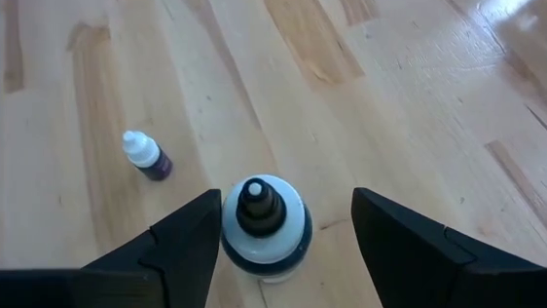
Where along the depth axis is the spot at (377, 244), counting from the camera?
88 millimetres
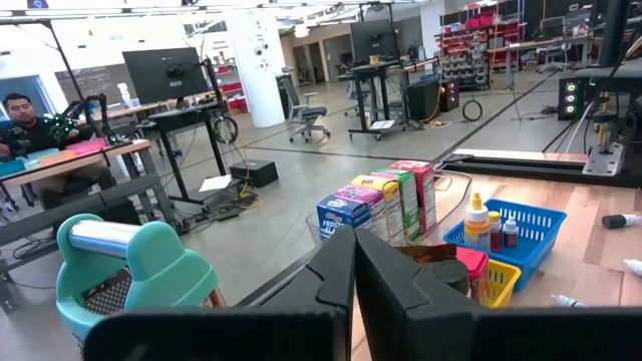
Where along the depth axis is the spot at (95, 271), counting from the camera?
264 millimetres
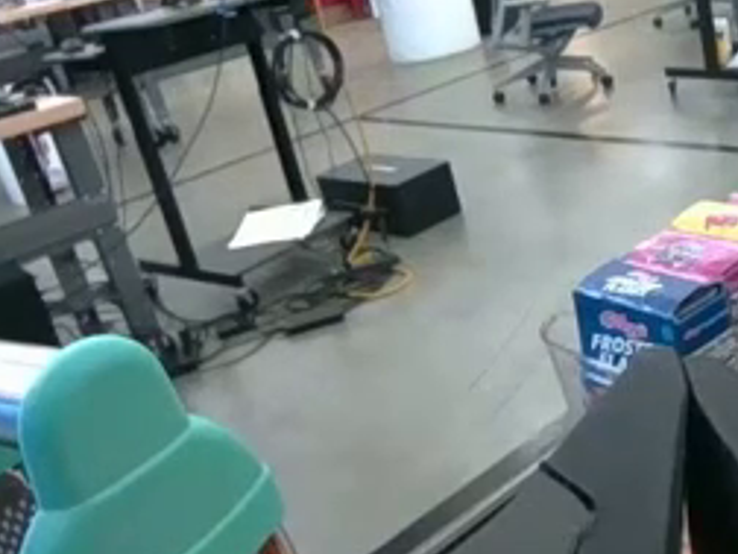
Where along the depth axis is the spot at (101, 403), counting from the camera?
228 millimetres
